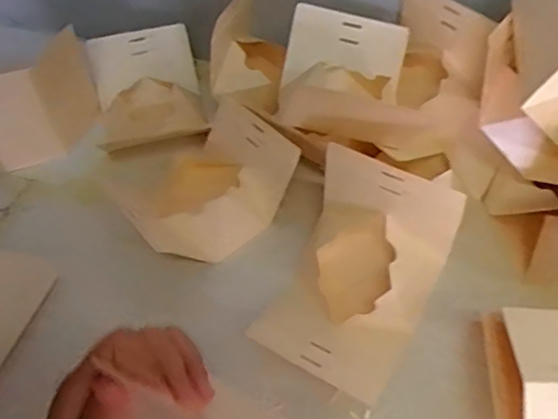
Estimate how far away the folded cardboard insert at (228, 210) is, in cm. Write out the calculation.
Opposite edges: (138, 231), (276, 130)
Physical span ≈ 18.7 cm
Span in the image = √((276 - 138)² + (231 - 130)²) = 171 px
Focal length ≈ 570 px
Distance from the camera = focal length × physical span / span in the image = 570 × 18.7 / 171 = 62.3 cm
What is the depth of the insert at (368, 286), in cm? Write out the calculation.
Opposite edges: (402, 170), (312, 374)
Physical span ≈ 19.1 cm
Span in the image = √((402 - 312)² + (374 - 170)²) = 223 px
Distance from the camera = focal length × physical span / span in the image = 570 × 19.1 / 223 = 48.8 cm
